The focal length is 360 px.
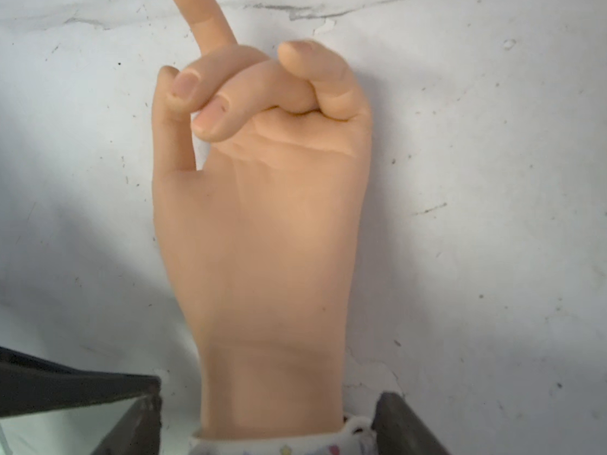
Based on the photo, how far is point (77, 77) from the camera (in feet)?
0.729

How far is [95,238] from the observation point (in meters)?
0.196

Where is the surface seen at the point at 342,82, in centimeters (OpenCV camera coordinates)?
(1.2, -4.6, 12.3)

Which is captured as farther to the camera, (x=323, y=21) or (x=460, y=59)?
(x=323, y=21)

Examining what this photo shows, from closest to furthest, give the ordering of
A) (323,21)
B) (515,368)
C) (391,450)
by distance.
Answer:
(391,450) < (515,368) < (323,21)

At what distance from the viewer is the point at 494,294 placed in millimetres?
136

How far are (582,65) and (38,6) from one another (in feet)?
1.115

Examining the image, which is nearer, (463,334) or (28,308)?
(463,334)

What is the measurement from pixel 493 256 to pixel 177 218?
0.115m

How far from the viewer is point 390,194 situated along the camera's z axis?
151 mm

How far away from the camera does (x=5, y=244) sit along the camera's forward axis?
0.219 meters

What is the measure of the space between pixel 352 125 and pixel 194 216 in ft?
0.217

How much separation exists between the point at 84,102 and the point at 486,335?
244mm

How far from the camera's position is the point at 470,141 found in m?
0.146

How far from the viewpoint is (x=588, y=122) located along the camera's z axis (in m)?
0.136

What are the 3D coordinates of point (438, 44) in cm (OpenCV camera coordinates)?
(5.5, -7.1, 15.5)

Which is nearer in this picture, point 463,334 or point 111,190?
point 463,334

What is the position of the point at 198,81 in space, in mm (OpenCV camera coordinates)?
(-32, -41, 105)

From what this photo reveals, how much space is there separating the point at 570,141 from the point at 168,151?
149 millimetres

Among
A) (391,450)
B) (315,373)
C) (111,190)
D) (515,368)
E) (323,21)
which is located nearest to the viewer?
(391,450)

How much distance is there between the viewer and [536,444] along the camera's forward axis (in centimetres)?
12.7

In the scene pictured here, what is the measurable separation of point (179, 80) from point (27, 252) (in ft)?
0.596

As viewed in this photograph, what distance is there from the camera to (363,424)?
10.9 centimetres
